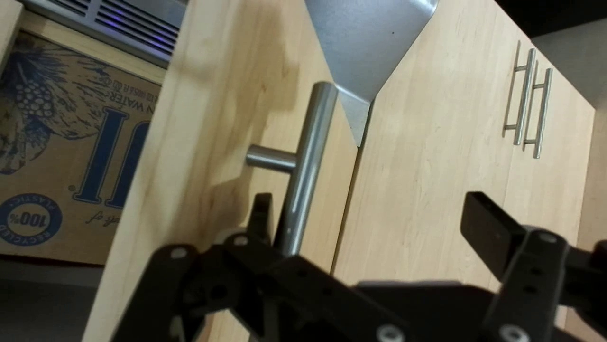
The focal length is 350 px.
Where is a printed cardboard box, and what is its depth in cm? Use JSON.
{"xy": [95, 137], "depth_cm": 31.4}
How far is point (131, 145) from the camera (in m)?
0.333
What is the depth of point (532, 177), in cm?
73.1
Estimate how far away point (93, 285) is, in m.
0.562
